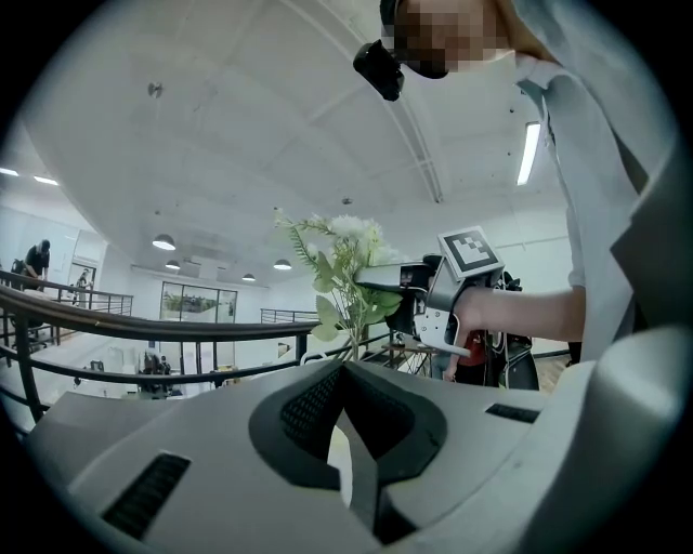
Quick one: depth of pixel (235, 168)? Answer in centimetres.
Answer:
238.9 cm
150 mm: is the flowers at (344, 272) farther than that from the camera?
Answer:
yes
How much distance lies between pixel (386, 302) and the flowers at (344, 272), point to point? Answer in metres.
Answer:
0.077 m
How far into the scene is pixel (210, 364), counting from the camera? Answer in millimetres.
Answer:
5248 mm
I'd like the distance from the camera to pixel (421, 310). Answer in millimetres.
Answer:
202 mm
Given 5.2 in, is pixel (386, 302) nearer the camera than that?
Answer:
no
